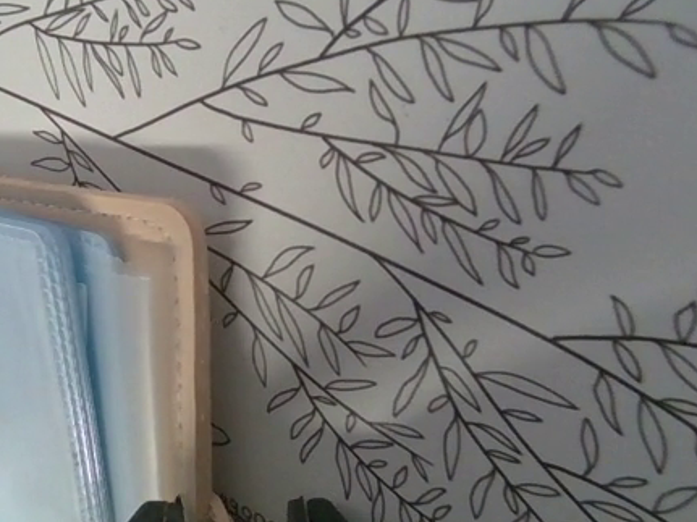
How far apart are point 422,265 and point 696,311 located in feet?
0.084

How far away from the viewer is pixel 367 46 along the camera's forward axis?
2.97 inches

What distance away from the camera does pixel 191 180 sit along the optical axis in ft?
0.296

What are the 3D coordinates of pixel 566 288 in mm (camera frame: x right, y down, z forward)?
(21, 3, 72)

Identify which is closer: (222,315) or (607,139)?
(607,139)

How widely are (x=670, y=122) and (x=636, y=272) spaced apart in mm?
14

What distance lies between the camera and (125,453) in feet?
0.329

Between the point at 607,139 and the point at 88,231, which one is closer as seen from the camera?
the point at 607,139

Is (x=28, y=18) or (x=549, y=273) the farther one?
(x=28, y=18)

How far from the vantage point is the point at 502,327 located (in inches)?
3.00

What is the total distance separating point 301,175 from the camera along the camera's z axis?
0.083 meters

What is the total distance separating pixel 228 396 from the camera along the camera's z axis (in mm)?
96

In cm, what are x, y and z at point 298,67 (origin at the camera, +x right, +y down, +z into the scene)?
(-0.6, -2.2, 7.9)

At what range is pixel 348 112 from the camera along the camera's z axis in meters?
0.078

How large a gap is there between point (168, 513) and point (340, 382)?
2.7 centimetres

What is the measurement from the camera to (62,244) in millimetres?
93

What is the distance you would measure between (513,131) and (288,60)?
2.6 cm

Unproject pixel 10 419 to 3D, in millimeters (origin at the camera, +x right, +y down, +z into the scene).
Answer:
(-57, 27, 109)

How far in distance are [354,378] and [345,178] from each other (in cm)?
2.5

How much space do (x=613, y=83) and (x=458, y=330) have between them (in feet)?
0.094

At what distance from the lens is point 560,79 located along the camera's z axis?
68 mm
